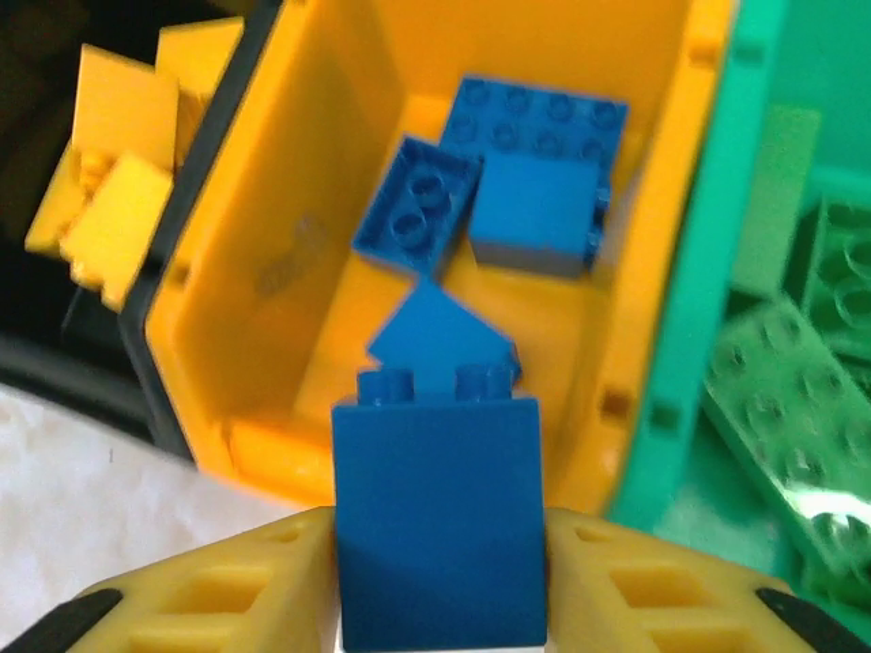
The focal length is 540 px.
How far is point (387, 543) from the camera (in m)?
0.082
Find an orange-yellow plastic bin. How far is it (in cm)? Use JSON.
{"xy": [267, 312], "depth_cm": 17.2}
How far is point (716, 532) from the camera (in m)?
0.171
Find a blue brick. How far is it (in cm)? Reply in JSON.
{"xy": [534, 214], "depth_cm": 17.4}
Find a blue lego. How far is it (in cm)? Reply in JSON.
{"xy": [440, 513], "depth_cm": 8.1}
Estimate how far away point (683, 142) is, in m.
0.125
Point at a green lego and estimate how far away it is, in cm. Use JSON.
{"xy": [784, 404], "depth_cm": 13.8}
